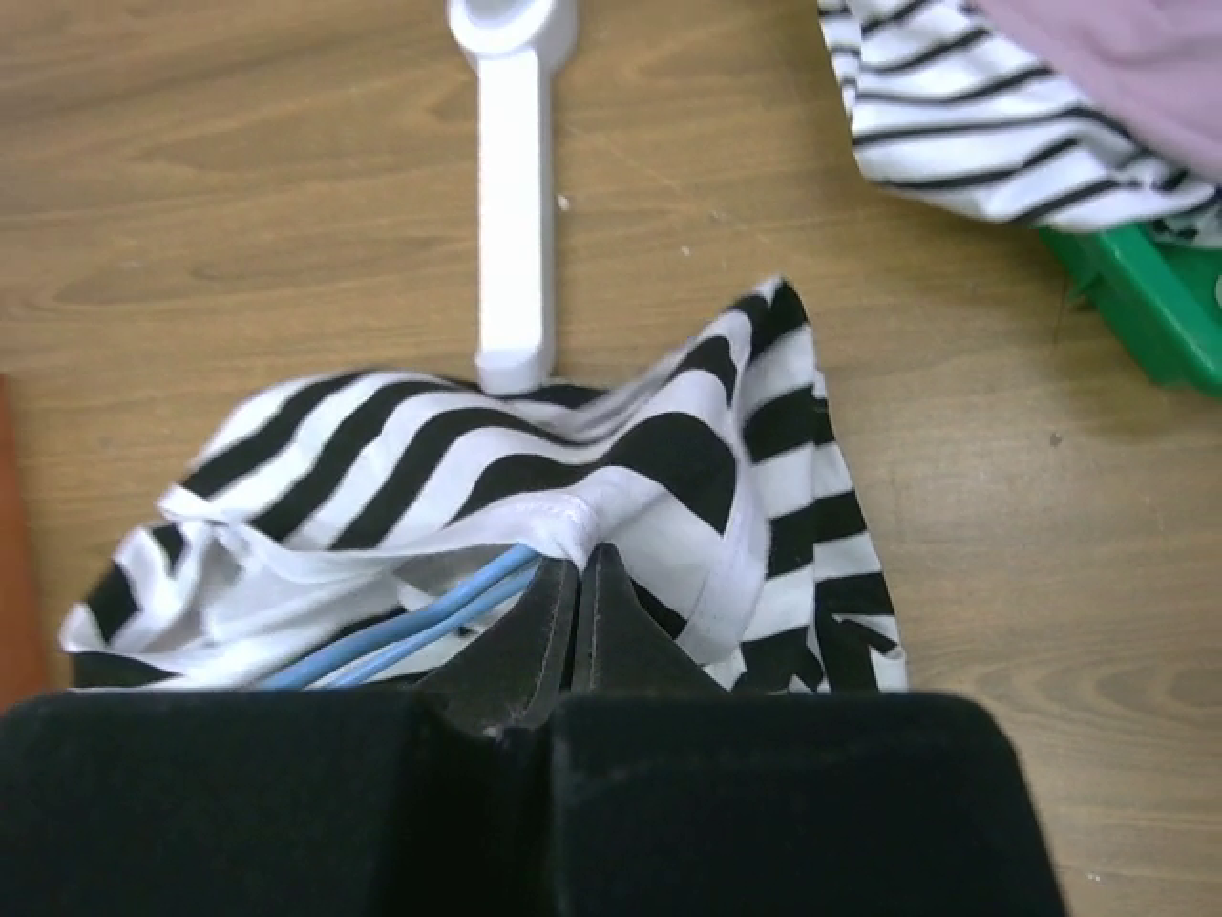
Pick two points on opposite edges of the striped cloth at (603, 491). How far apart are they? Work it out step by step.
Actual size ≈ 30.9 cm
Opposite edges: (158, 506), (851, 484)
Size in pixels = √((851 − 158)² + (506 − 484)²) = 693 px
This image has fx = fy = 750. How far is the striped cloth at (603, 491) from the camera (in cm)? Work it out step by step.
Depth = focal length × actual size ÷ size in pixels = 750 × 30.9 ÷ 693 = 33.4 cm
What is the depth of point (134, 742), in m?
0.03
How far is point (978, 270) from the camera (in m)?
0.30
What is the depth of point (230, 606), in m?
0.32
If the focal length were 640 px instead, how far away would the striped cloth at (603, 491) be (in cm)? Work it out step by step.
Depth = focal length × actual size ÷ size in pixels = 640 × 30.9 ÷ 693 = 28.5 cm
